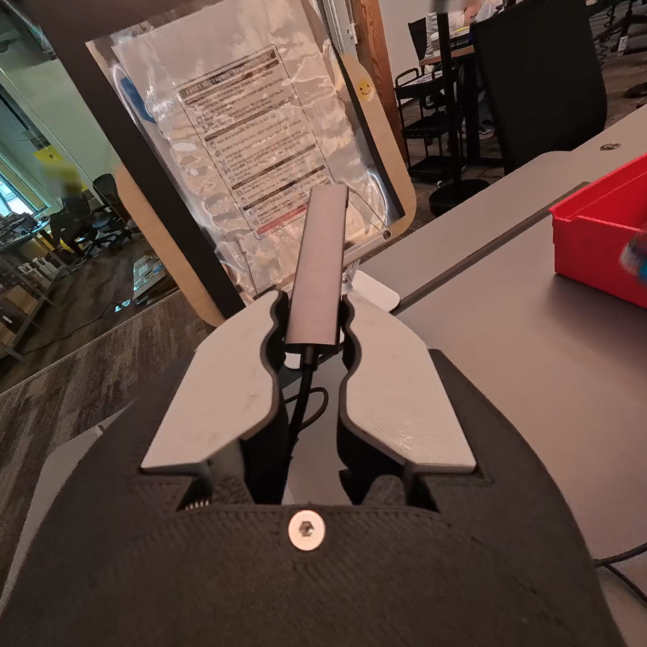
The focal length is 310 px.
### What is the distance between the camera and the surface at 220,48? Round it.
Approx. 32 centimetres.

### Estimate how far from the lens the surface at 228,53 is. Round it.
Approx. 33 centimetres.

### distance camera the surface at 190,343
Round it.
Approx. 200 centimetres.

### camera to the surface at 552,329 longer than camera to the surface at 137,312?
No.

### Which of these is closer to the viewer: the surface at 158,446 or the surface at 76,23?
The surface at 158,446.

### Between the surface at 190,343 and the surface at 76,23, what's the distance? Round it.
Approx. 184 centimetres.

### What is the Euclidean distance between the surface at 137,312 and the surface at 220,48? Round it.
Approx. 282 centimetres.

